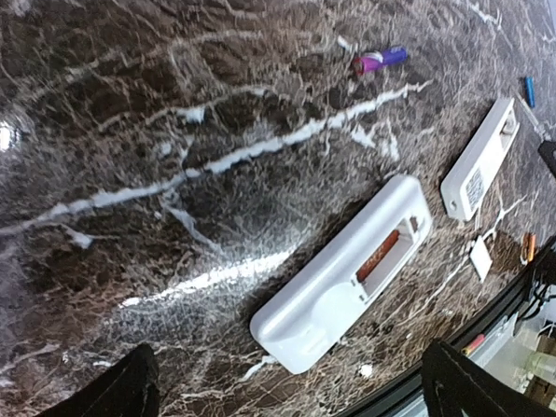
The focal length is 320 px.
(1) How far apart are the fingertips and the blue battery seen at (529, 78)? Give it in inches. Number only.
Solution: 17
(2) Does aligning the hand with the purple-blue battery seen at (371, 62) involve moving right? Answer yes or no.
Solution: yes
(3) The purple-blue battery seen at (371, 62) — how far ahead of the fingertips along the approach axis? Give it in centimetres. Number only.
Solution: 12
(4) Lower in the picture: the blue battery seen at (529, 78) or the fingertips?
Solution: the fingertips
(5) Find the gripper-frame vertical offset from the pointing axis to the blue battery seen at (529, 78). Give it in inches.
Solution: up by 4
